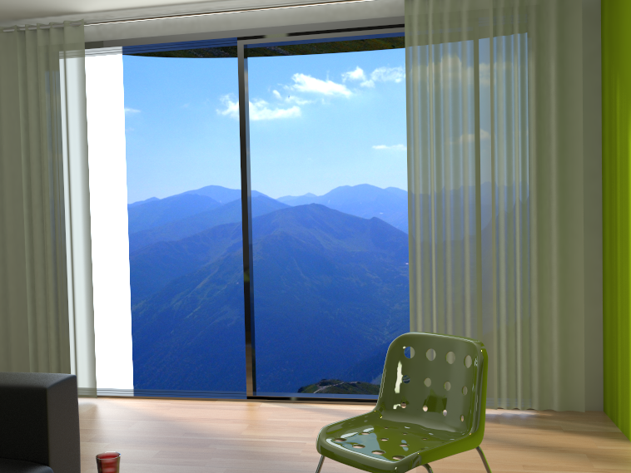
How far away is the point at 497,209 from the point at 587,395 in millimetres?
1265

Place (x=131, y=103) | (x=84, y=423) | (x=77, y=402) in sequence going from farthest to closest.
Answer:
1. (x=131, y=103)
2. (x=84, y=423)
3. (x=77, y=402)

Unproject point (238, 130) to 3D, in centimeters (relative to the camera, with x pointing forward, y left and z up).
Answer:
(1107, 116, 159)

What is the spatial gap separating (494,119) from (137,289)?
24.1 ft

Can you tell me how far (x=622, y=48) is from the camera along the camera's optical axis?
13.3 feet

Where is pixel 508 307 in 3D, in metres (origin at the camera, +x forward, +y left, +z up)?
(4.53, -1.16, -0.43)

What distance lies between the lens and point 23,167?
16.5 ft

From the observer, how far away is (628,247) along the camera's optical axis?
3965mm

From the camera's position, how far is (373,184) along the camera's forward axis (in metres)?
11.0

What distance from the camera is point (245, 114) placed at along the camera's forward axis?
16.2 ft

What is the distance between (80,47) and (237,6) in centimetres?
110

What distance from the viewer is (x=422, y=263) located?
181 inches

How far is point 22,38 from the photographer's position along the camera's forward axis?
198 inches

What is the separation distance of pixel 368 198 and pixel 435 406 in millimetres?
8285

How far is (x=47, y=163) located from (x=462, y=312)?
294cm

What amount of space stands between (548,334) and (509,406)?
496mm

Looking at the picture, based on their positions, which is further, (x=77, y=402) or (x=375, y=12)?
(x=375, y=12)

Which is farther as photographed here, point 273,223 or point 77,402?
point 273,223

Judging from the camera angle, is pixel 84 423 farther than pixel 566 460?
Yes

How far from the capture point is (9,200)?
502cm

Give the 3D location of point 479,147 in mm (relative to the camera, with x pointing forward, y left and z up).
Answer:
(4547, -986, 538)

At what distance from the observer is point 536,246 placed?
4.50 m

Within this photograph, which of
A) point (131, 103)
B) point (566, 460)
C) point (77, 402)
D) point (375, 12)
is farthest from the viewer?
point (131, 103)
